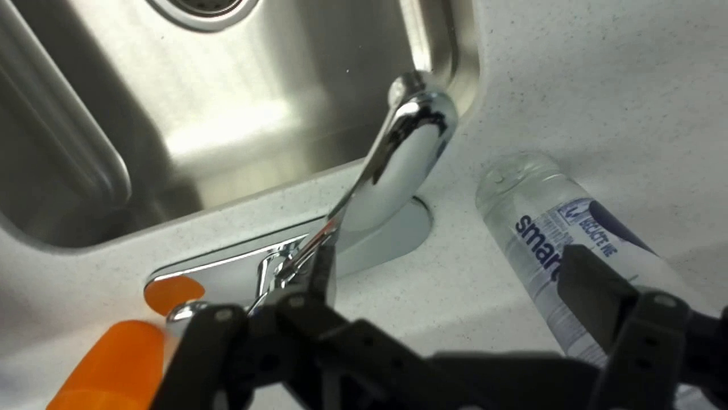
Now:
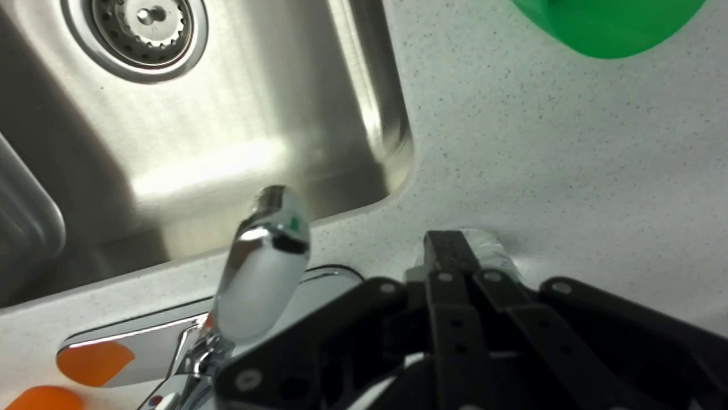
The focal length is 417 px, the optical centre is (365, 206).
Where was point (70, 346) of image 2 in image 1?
[157, 279]
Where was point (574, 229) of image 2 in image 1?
[627, 152]
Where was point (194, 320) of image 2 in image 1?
[271, 249]
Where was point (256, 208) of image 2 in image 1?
[402, 88]
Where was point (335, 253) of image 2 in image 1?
hidden
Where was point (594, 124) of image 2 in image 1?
[653, 44]
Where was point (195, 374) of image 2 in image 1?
[286, 291]
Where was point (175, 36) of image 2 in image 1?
out of view
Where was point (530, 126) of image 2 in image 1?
[593, 48]
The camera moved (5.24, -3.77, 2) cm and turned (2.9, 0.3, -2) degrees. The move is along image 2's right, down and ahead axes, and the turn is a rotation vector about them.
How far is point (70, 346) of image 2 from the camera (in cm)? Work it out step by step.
In image 1: (157, 279)
Lens distortion: small
Without the rotation = (157, 279) rotated by (-2.9, -0.3, 2) degrees = (149, 294)
Shift in x = 149 - 70 = 79 px
Pixels from centre = 149 - 365 = -216 px
Depth = (focal length * move right - pixels from centre * move ahead) / shift = (417 * 5.24 - (-216) * 2) / 79 = (2185.08 - (-432)) / 79 = 2617.08 / 79 = 33.1 cm
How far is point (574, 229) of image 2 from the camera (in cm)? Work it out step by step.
In image 1: (627, 152)
Lens distortion: small
Without the rotation = (627, 152) rotated by (-2.9, -0.3, 2) degrees = (624, 183)
Shift in x = 624 - 574 = 50 px
Pixels from centre = 624 - 365 = 259 px
Depth = (focal length * move right - pixels from centre * move ahead) / shift = (417 * 5.24 - 259 * 2) / 50 = (2185.08 - 518) / 50 = 1667.08 / 50 = 33.3 cm
